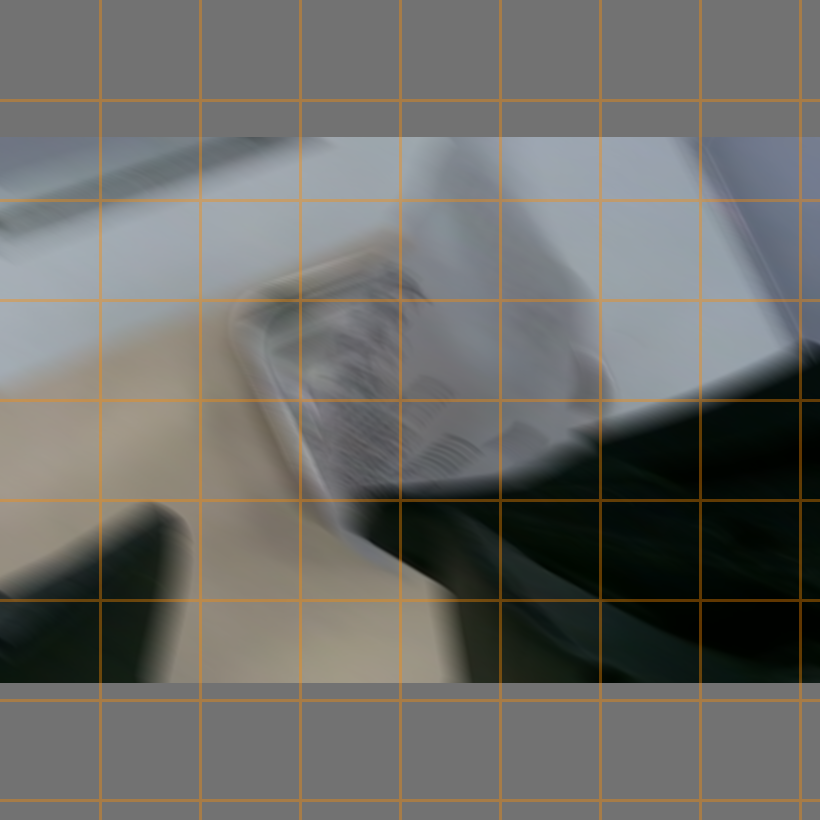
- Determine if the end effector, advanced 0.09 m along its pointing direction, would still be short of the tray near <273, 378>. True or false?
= true
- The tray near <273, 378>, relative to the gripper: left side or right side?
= left
